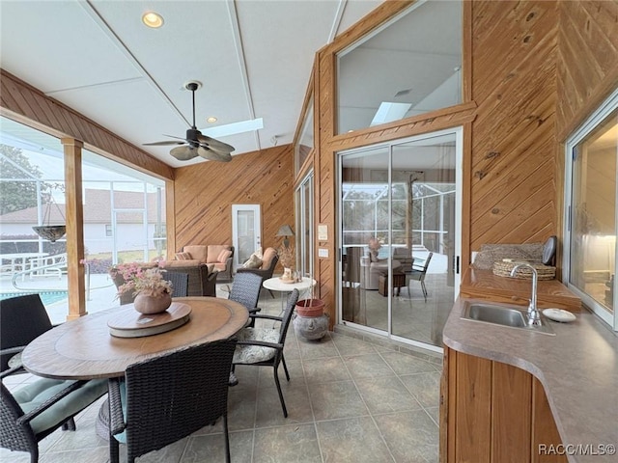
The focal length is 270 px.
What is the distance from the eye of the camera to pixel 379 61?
3.18 meters

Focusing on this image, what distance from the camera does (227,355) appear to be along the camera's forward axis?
143 centimetres

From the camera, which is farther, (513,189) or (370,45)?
(370,45)

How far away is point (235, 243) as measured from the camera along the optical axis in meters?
7.89

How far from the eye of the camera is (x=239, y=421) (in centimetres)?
197

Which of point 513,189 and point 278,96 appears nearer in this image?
point 513,189

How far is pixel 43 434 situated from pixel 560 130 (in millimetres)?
3855

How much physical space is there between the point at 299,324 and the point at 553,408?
2.59m

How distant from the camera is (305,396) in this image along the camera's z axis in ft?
7.31

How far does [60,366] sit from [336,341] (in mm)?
2589

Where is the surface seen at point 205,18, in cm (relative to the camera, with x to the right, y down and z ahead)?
(-98, -200, 249)

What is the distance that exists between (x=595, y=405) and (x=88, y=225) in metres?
10.9

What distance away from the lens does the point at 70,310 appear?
388 centimetres

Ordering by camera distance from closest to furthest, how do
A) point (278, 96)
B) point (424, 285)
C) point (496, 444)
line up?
point (496, 444) < point (424, 285) < point (278, 96)

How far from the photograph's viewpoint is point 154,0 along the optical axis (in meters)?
2.24

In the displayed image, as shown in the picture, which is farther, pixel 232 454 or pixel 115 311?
pixel 115 311

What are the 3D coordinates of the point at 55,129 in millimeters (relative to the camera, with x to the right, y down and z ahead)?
(-3319, -1334, 3475)

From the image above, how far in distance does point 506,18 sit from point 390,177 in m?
1.65

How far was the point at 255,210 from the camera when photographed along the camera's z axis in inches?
312

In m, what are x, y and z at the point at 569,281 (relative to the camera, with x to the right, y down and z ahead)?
(1.95, 0.37, 1.98)

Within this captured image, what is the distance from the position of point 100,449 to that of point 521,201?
3.68 metres

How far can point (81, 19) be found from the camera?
7.55 ft

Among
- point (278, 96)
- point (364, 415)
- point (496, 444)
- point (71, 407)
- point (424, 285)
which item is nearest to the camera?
point (496, 444)
